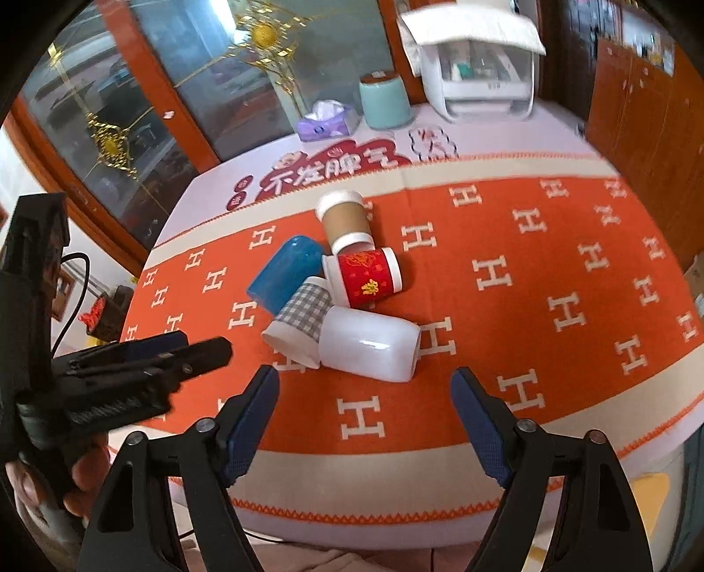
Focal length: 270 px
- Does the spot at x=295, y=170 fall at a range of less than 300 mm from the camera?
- No
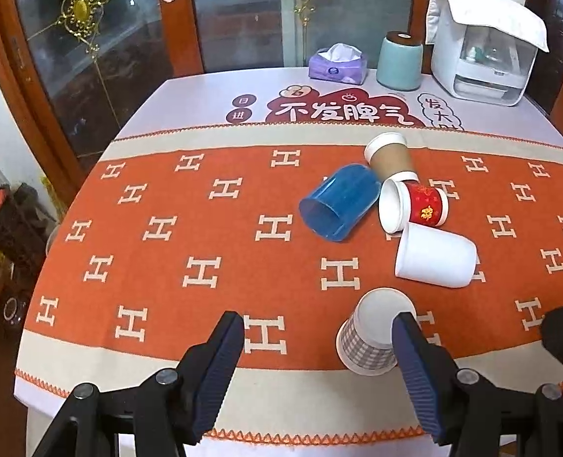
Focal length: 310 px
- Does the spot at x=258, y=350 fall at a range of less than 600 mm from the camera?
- Yes
